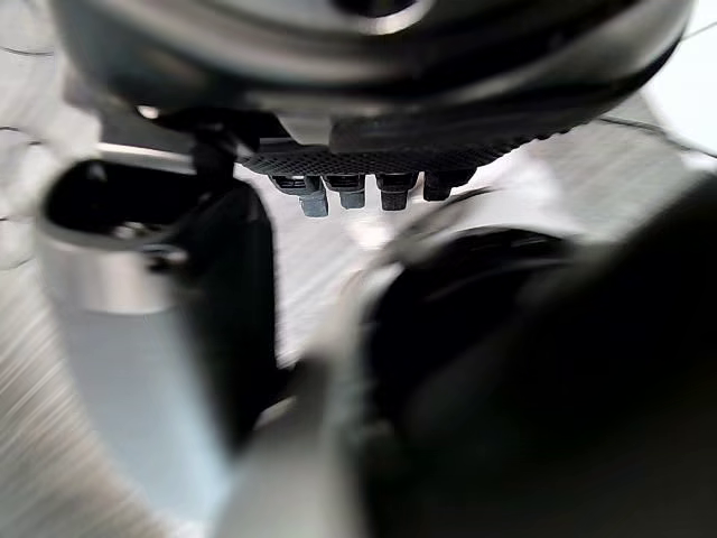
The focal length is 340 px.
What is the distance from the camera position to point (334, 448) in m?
0.062

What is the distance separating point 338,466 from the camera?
0.207 feet

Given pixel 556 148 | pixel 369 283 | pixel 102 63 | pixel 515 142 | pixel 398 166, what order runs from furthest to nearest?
pixel 556 148, pixel 369 283, pixel 398 166, pixel 515 142, pixel 102 63

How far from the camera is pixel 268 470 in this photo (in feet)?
0.202

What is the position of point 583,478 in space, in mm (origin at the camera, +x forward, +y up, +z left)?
(55, -33, -35)

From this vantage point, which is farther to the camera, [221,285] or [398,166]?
[398,166]

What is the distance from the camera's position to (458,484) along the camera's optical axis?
6.1cm

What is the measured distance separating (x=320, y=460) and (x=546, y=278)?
72 mm

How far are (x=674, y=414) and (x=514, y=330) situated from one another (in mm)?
32

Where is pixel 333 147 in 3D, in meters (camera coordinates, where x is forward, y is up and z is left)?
(0.063, 0.023, 0.006)

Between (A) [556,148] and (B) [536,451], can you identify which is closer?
(B) [536,451]

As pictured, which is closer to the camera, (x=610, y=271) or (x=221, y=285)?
(x=221, y=285)

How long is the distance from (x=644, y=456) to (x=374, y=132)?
0.222 ft

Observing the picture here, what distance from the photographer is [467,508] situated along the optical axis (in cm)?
5.8

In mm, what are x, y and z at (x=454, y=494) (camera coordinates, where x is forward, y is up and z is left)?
(60, -40, -16)

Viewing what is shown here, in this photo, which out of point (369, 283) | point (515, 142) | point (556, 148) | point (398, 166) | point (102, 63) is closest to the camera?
point (102, 63)

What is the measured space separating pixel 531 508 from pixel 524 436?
0.46 inches

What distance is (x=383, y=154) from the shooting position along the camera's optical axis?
0.268ft

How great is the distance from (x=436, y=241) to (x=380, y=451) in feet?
0.329

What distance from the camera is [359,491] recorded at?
65mm

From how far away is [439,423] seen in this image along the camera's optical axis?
7.1 cm

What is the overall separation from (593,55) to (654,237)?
0.051m

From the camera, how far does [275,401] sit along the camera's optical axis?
6.9 cm
